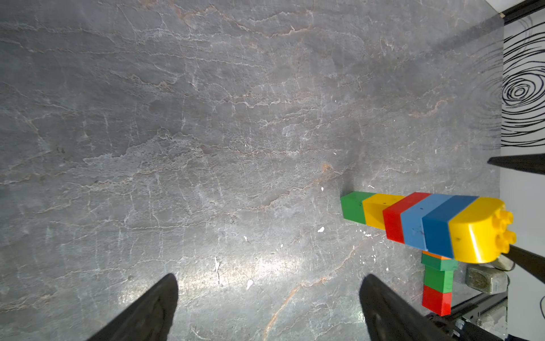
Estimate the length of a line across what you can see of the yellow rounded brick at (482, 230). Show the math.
Real size ≈ 5.1 cm
Opposite edges: (476, 199), (488, 262)
Apparent size = √((488 - 476)² + (262 - 199)²) = 64 px
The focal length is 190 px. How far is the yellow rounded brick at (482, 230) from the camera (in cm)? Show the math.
Depth = focal length · real size / apparent size = 190 · 5.1 / 64 = 15.1 cm
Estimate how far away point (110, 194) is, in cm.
16.8
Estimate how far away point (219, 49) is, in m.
0.208
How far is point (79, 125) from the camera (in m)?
0.159
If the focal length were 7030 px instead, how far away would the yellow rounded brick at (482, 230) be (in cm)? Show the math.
Depth = focal length · real size / apparent size = 7030 · 5.1 / 64 = 560.2 cm
